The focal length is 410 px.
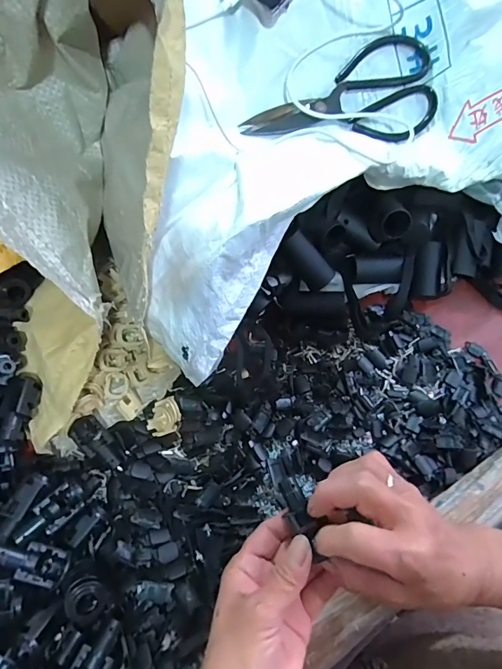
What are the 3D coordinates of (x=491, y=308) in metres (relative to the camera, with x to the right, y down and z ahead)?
(0.275, -0.029, 0.472)

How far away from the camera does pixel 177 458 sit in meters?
0.370

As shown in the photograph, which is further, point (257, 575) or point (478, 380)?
point (478, 380)

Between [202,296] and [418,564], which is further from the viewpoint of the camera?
[202,296]

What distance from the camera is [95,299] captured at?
0.999 ft

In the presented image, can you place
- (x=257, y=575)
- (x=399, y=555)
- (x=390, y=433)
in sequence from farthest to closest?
(x=390, y=433) → (x=257, y=575) → (x=399, y=555)

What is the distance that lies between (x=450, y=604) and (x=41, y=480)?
11.65 inches

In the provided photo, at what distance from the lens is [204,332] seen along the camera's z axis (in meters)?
0.346

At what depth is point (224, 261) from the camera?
12.95 inches

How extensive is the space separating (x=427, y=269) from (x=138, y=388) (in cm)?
32.8

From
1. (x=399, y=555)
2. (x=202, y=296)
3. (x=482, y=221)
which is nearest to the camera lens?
(x=399, y=555)

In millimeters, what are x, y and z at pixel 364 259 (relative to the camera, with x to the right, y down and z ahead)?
(128, -84, 466)

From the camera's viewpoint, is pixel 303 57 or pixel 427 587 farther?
pixel 303 57

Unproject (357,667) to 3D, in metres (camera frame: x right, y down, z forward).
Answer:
(0.088, 0.277, 0.343)

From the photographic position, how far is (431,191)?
437 millimetres

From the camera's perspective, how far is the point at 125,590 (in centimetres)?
31.6

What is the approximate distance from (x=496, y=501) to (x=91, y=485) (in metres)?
0.346

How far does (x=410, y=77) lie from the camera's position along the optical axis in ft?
1.435

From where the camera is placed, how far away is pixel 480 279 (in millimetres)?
478

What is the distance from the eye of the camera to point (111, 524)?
1.104 feet

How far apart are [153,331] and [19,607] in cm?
22.6

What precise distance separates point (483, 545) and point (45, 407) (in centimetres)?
35.2

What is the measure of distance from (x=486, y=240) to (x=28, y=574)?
1.724 ft
